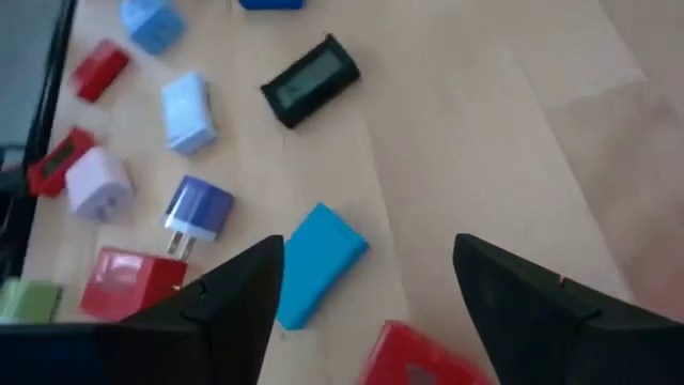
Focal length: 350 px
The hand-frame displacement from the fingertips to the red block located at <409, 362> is 1.8 cm to the right, 6.2 cm down and 1.5 cm forward.
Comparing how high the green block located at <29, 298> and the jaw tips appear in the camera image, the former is lower.
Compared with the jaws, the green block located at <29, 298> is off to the left.
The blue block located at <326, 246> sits 7.9 cm from the gripper's fingertips.
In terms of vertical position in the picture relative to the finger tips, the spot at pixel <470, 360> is further down.
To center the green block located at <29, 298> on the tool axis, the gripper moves 24.0 cm to the left and 10.8 cm down.
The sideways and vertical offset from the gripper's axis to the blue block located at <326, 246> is 1.8 cm to the left and 3.7 cm down.
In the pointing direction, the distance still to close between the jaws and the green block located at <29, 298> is 11.3 cm.
